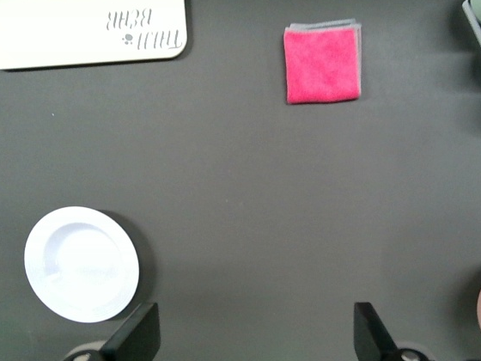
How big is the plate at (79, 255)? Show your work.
Real span ≈ 22.2 cm
Edges: (38, 221), (124, 307)
Apparent span = √((124 - 38)² + (307 - 221)²) = 122 px
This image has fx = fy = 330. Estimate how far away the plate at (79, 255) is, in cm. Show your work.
Distance from the camera = focal length · real span / apparent span = 330 · 22.2 / 122 = 60.0 cm
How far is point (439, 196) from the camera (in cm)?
56.6
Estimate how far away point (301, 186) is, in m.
0.584
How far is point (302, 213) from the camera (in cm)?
59.1
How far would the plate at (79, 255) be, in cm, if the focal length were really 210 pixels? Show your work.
Distance from the camera = focal length · real span / apparent span = 210 · 22.2 / 122 = 38.2 cm
